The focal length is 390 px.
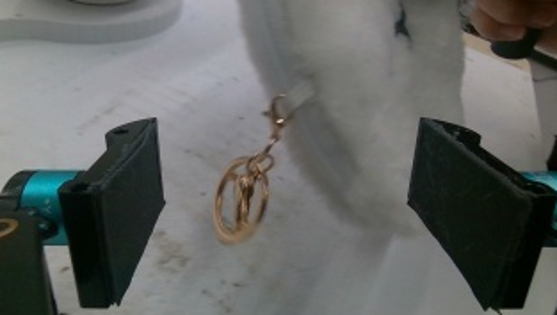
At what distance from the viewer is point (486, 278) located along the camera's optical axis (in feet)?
0.268

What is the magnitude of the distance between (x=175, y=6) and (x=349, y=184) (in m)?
0.237

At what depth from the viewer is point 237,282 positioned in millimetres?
165

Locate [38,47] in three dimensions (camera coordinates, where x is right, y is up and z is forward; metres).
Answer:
(-0.162, 0.074, 0.246)

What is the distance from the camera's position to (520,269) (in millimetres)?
76

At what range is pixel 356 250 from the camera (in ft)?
0.639

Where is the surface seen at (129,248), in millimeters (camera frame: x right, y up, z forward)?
(-33, -20, 84)

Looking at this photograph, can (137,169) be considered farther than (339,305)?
No

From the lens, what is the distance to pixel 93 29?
0.259m

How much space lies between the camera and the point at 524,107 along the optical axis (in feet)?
1.206

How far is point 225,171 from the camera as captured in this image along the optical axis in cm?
20.9

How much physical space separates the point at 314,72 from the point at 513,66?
39.4 cm

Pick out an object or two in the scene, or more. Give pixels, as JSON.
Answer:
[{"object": "gold key ring", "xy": [239, 201]}]

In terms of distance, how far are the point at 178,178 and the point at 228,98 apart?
3.22 inches

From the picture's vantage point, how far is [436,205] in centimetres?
9.9

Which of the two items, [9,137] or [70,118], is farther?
[70,118]

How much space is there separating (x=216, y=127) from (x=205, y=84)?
0.046 meters

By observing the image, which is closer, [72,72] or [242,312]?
[242,312]
